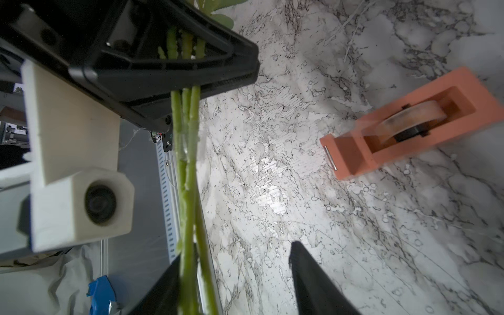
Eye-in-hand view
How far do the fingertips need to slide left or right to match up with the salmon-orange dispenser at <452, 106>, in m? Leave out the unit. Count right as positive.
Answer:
0.163
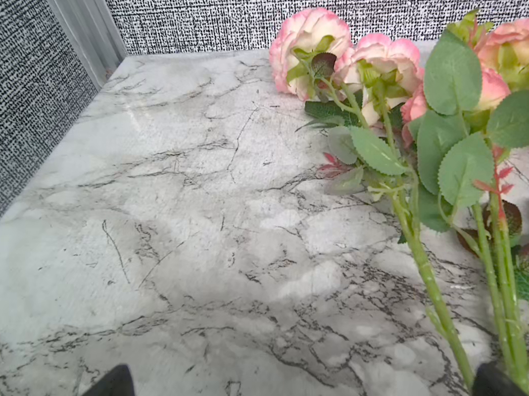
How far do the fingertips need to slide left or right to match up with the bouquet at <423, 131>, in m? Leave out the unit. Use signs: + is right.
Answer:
0.082
